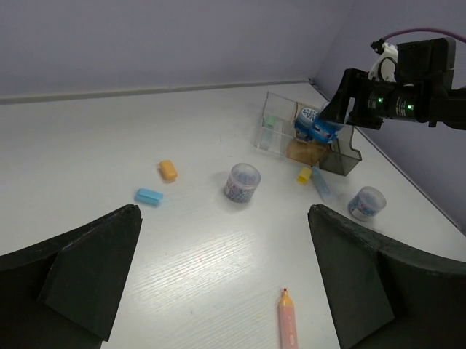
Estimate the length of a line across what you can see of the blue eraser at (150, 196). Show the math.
Real span ≈ 4.2 cm
Edge pixels: (136, 193), (160, 199)
Span in pixels = sqrt((160 - 136)^2 + (199 - 193)^2) = 25 px
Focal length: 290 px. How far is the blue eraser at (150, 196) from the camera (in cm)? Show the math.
Distance = focal length * real span / span in pixels = 290 * 4.2 / 25 = 48.7 cm
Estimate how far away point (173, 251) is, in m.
0.450
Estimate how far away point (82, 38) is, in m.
0.565
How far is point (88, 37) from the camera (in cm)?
56.9
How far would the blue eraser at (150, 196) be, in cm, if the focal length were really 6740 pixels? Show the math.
Distance = focal length * real span / span in pixels = 6740 * 4.2 / 25 = 1132.3 cm
